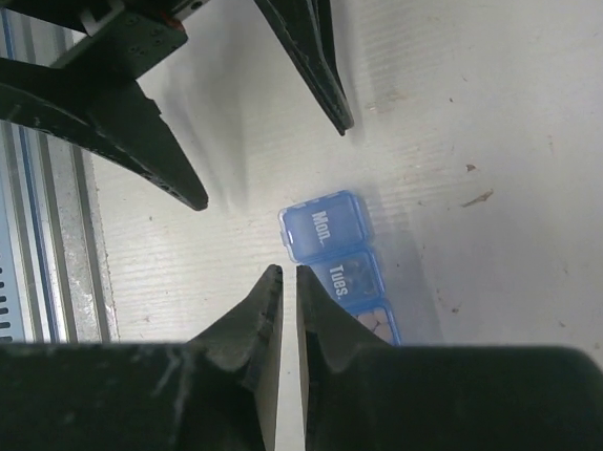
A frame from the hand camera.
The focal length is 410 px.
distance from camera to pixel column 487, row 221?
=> 203 mm from the camera.
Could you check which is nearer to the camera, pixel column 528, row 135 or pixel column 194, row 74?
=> Pixel column 528, row 135 is closer.
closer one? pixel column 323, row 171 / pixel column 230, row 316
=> Going with pixel column 230, row 316.
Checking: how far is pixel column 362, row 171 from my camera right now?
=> Its depth is about 221 mm.
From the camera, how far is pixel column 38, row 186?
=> 294 mm from the camera.
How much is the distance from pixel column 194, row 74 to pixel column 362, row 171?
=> ~121 mm
